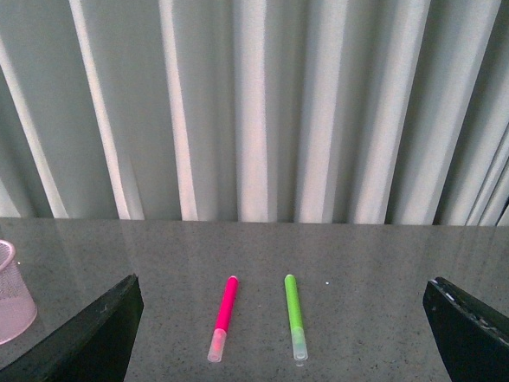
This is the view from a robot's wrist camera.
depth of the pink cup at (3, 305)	39.2 cm.
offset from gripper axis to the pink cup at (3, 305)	Left 29.1 cm, down 22.2 cm.
